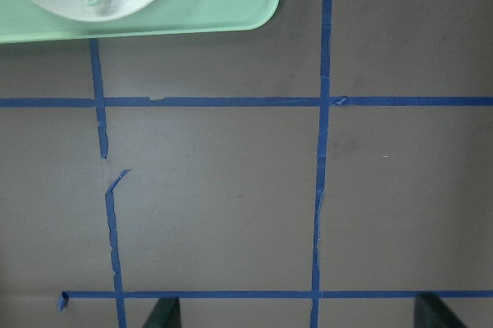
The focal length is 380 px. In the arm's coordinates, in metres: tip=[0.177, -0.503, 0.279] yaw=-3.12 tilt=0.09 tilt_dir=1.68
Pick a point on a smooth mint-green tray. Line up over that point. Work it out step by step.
Smooth mint-green tray: pixel (199, 2)
Spot straight below the gripper: (276, 170)
Gap right in the image ≈ -0.076 m
Gap up in the image ≈ 0.177 m
Image right, in the arm's axes = (cos(yaw), sin(yaw)) = (cos(-3.12), sin(-3.12)) = (-1.000, -0.022)
Image up, in the arm's axes = (-sin(yaw), cos(yaw)) = (0.022, -1.000)
Move = gap right × image right + gap up × image up = -0.076 × (-1.000, -0.022) + 0.177 × (0.022, -1.000) = (0.080, -0.175) m
Target = tip + move = (0.177, -0.503) + (0.080, -0.175) = (0.257, -0.678) m
Length of the move = √(0.080² + (-0.175)²) = 0.192 m
Lined up to begin with (within 0.02 m)? 0.192 ≥ 0.02, so no
